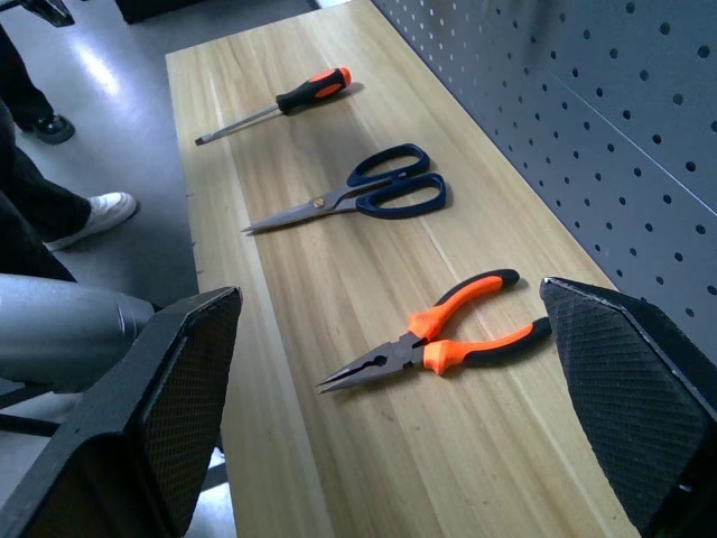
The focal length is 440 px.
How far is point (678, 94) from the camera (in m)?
0.22
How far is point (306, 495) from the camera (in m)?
0.26
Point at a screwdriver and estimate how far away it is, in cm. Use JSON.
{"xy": [332, 81], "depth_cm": 47.4}
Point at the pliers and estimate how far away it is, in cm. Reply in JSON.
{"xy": [415, 350], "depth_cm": 29.2}
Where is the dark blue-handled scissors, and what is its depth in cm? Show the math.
Location: (364, 191)
Opposite edges: (260, 220), (433, 173)
Span in the image = √((433 − 260)² + (220 − 173)²) = 179 px
Actual span ≈ 15.6 cm
Distance = focal length × actual span ÷ span in the image = 440 × 15.6 ÷ 179 = 38.3 cm
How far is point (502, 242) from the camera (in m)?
0.34
